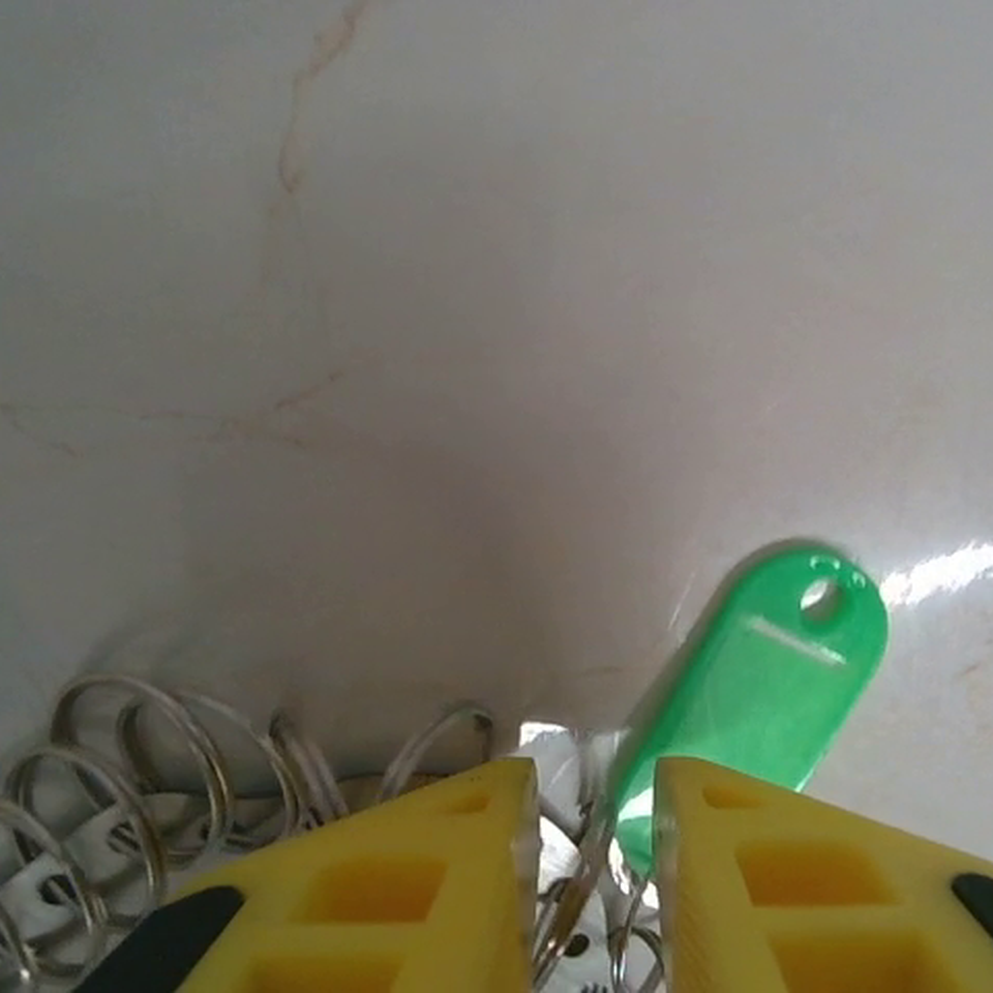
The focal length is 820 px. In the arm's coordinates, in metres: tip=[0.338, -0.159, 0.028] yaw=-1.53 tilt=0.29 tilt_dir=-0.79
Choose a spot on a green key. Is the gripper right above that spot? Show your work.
Green key: at (758, 683)
Going straight down, the gripper lands at: (583, 762)
Gap right in the picture ≈ 0.021 m
Gap up in the picture ≈ 0.010 m
Picture right, in the arm's axes = (cos(yaw), sin(yaw)) = (cos(-1.53), sin(-1.53)) = (0.041, -0.999)
Picture up, in the arm's axes = (-sin(yaw), cos(yaw)) = (0.999, 0.041)
Move = gap right × picture right + gap up × picture up = 0.021 × (0.041, -0.999) + 0.010 × (0.999, 0.041) = (0.011, -0.021) m
Goal = tip + move = (0.338, -0.159) + (0.011, -0.021) = (0.349, -0.180) m
Distance to move = √(0.011² + (-0.021)²) = 0.024 m
Lined up (within 0.02 m)? 0.024 ≥ 0.02, so no
